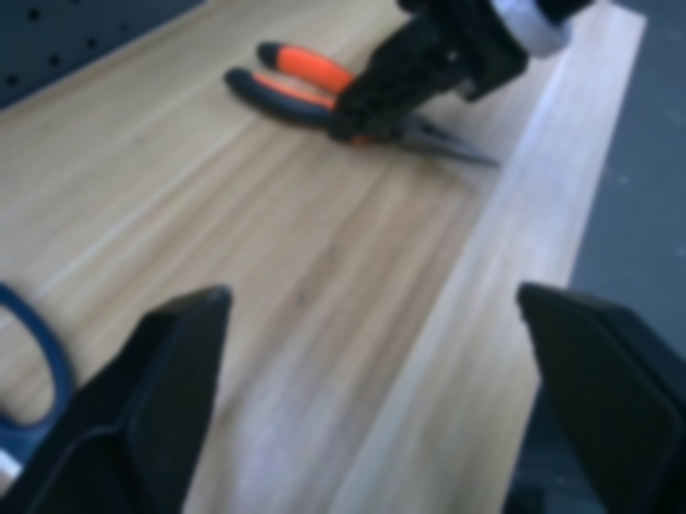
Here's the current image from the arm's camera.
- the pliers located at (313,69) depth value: 25.2 centimeters
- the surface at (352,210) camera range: 21.2 centimeters
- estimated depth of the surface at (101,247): 18.3 centimeters
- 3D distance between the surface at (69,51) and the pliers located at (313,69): 13.8 centimeters
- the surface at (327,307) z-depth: 18.2 centimeters
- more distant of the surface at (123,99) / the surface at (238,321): the surface at (123,99)
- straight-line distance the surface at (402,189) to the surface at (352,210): 3.2 centimeters
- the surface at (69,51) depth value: 23.5 centimeters
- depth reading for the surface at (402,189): 22.4 centimeters
